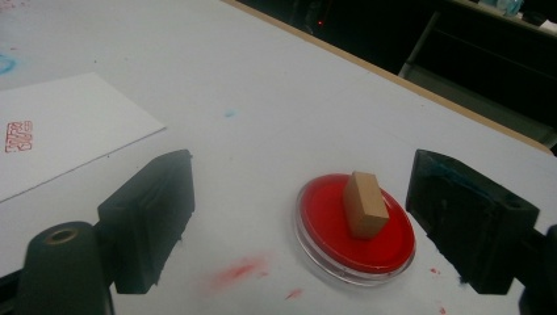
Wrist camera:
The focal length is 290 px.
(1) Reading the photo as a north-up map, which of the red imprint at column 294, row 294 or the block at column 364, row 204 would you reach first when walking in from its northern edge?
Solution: the block
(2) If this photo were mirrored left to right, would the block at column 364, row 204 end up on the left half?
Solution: yes
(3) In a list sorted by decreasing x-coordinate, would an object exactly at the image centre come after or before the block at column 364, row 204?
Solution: after
